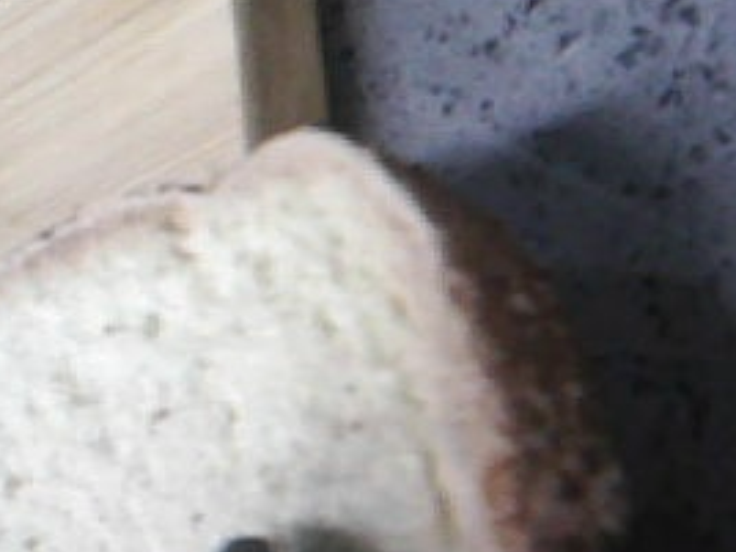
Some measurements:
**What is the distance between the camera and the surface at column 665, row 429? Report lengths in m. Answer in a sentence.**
Along the camera's viewing axis, the surface at column 665, row 429 is 0.141 m out.

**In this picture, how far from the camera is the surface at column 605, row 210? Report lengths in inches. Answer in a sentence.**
The surface at column 605, row 210 has a depth from the camera of 6.0 in.

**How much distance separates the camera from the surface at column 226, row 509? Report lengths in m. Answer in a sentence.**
From the lens, the surface at column 226, row 509 is about 0.133 m away.

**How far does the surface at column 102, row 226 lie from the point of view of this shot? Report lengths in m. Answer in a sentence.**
The camera is separated from the surface at column 102, row 226 by 0.155 m.

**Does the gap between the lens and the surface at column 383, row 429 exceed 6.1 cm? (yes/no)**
yes

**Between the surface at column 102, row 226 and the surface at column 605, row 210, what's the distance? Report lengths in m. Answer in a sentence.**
Measured point to point, the surface at column 102, row 226 and the surface at column 605, row 210 are 0.057 m apart.

